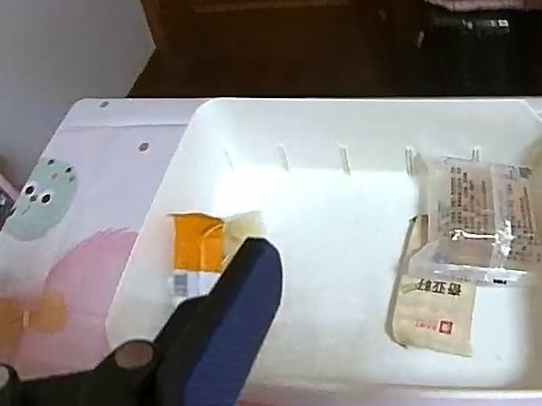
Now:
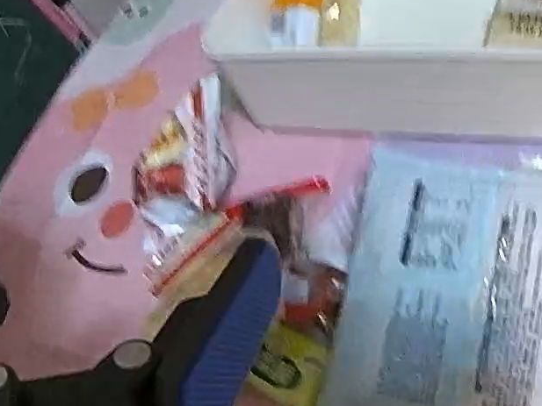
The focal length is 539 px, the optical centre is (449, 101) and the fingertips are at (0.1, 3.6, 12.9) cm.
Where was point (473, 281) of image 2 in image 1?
out of view
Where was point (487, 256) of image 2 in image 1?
out of view
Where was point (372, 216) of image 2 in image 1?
out of view
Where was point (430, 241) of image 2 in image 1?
out of view
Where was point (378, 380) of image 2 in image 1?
out of view
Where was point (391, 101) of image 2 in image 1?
[303, 395]
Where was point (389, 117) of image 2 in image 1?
[302, 403]
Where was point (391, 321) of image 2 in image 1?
out of view
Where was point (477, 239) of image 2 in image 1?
out of view
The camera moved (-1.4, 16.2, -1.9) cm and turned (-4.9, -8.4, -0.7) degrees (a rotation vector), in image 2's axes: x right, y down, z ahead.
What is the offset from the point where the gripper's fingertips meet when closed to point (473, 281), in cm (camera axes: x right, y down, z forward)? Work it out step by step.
Match in image 1: out of view, so can't triangulate
Estimated depth ≈ 23.9 cm
Right of the camera ≈ 1.1 cm
Down from the camera ≈ 8.3 cm
Offset = (right, down, depth) - fingertips = (1.1, 8.3, 23.9) - (0.1, 3.6, 12.9) = (1.0, 4.7, 11.0) cm
Between the fingers? no
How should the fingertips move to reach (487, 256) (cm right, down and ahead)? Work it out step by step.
Match in image 1: out of view, so can't triangulate
Estimated depth ≈ 24.3 cm
Right of the camera ≈ 1.8 cm
Down from the camera ≈ 7.2 cm
Offset = (right, down, depth) - fingertips = (1.8, 7.2, 24.3) - (0.1, 3.6, 12.9) = (1.7, 3.6, 11.4) cm
Between the fingers? no
